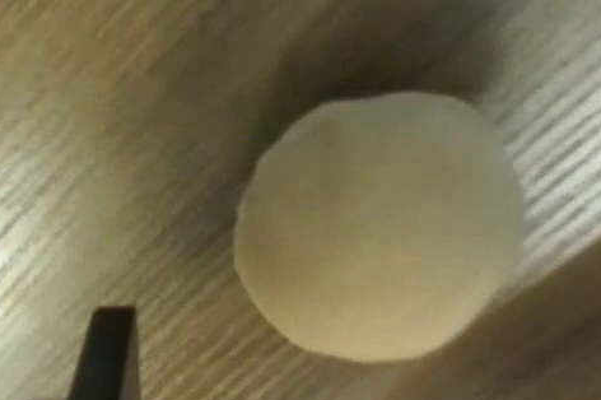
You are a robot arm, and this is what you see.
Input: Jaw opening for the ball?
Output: About 5.1 centimetres.
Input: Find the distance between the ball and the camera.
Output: About 15.0 centimetres.
